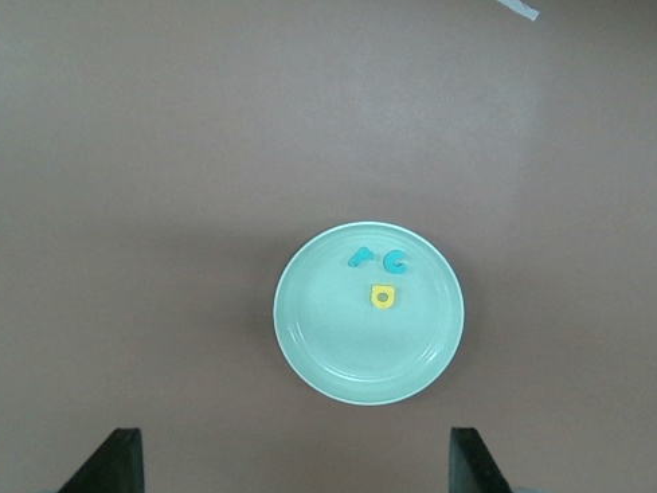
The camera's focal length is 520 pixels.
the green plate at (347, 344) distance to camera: 0.57 m.
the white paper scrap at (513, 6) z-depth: 0.51 m.
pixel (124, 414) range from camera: 0.61 m.
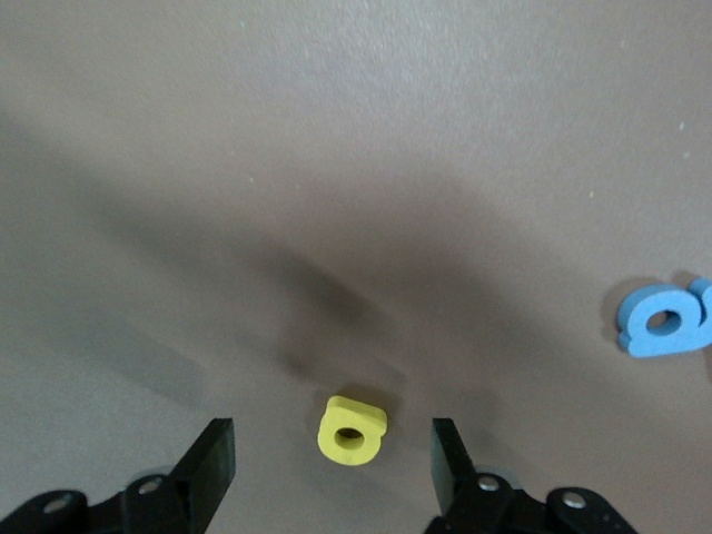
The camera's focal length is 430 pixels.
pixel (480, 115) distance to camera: 0.13 m.
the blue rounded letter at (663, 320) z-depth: 0.15 m.
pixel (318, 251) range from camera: 0.15 m.
